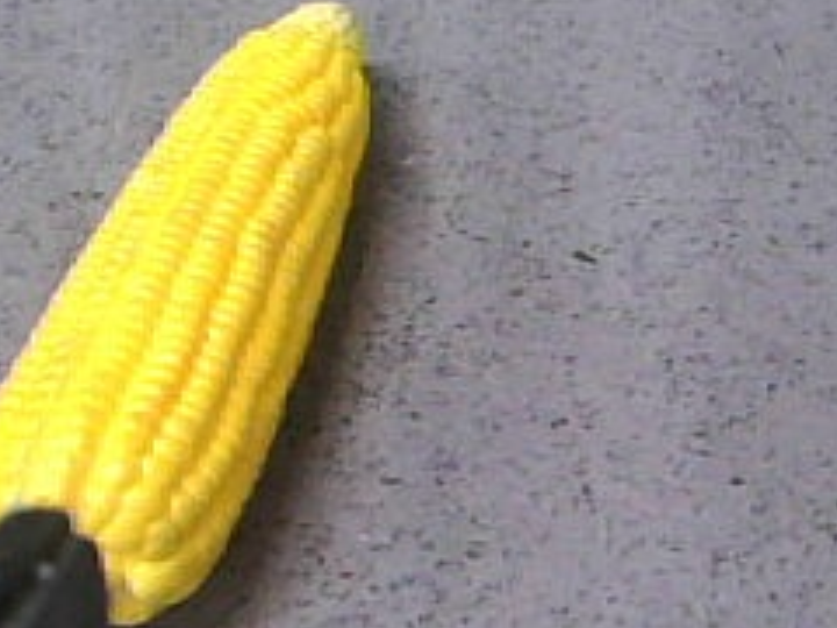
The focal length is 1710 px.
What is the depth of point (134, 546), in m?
0.297
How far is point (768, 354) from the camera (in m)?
0.372
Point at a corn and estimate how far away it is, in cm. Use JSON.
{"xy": [130, 416], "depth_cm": 30.3}
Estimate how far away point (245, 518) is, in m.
0.343
